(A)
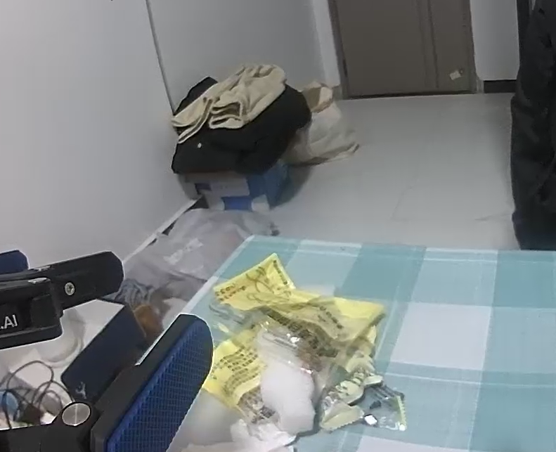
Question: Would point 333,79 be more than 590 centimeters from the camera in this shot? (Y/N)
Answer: N

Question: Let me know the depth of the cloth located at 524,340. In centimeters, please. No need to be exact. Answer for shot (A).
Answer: roughly 29 centimeters

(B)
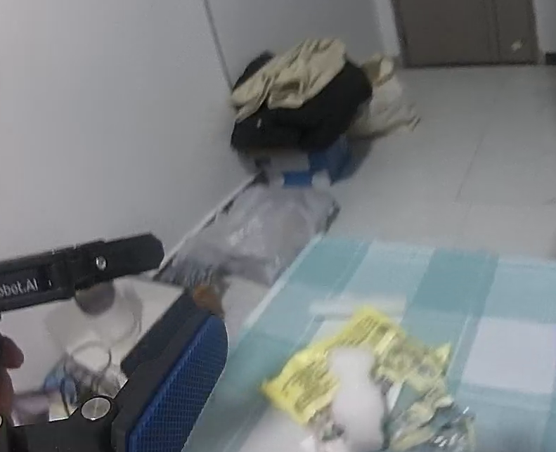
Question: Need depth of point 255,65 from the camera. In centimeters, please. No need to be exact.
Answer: roughly 149 centimeters

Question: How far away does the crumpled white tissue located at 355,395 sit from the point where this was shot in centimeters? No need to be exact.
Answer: roughly 29 centimeters

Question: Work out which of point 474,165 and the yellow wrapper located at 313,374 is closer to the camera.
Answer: the yellow wrapper located at 313,374

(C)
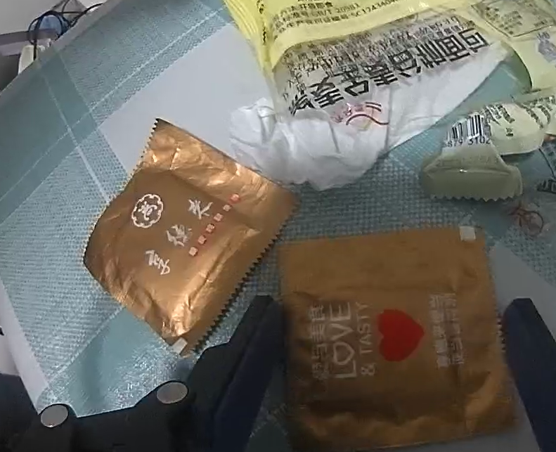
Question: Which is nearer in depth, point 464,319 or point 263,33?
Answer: point 464,319

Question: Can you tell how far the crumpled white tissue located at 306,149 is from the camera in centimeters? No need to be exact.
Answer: roughly 13 centimeters

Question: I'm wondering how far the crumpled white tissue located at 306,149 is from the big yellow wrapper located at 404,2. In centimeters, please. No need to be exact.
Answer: roughly 7 centimeters

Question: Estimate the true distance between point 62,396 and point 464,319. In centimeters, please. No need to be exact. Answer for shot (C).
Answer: roughly 13 centimeters

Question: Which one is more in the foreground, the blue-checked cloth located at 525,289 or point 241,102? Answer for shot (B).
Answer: the blue-checked cloth located at 525,289

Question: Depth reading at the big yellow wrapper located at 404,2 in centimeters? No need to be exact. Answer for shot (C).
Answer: roughly 14 centimeters

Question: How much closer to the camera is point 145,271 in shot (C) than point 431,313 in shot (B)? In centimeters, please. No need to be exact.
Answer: 23 centimeters

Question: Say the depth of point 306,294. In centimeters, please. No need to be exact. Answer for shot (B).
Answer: roughly 45 centimeters

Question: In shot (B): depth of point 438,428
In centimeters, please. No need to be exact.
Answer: roughly 28 centimeters

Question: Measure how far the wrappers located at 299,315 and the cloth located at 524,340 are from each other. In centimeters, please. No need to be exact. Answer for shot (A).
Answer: roughly 18 centimeters

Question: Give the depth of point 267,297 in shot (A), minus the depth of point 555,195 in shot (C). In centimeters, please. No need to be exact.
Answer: 25 centimeters

